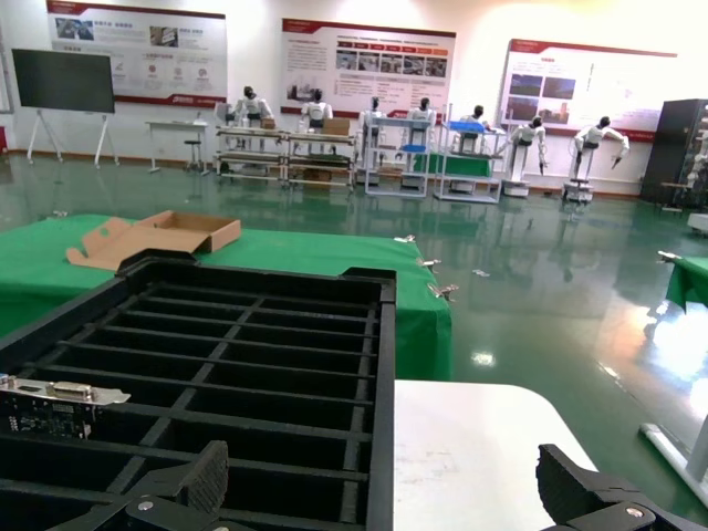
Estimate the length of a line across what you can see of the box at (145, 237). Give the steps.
True span ≈ 45.3 cm
Edges: (65, 253), (237, 220)
Apparent span = √((237 − 65)² + (253 − 220)²) = 175 px
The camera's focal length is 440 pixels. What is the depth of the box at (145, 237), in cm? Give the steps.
Distance = focal length × true span / apparent span = 440 × 45.3 / 175 = 113.9 cm
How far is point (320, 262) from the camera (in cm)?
117.3
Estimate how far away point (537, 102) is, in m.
5.88
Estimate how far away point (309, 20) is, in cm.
589.6
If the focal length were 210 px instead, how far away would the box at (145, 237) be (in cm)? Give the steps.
Distance = focal length × true span / apparent span = 210 × 45.3 / 175 = 54.4 cm
